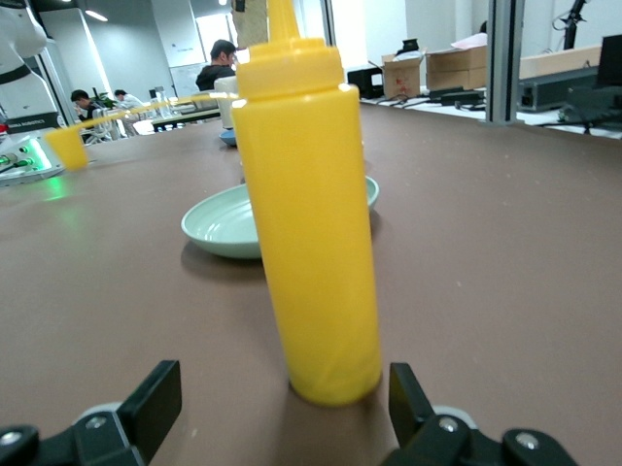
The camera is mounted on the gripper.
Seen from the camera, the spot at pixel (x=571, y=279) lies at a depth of 0.23 m.
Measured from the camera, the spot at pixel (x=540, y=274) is 0.24 m away.
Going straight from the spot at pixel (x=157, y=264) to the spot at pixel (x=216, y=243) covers 0.08 m.
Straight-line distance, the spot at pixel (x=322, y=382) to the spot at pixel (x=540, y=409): 0.09 m.
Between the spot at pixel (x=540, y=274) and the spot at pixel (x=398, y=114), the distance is 0.84 m.
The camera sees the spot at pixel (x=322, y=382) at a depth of 0.16 m.
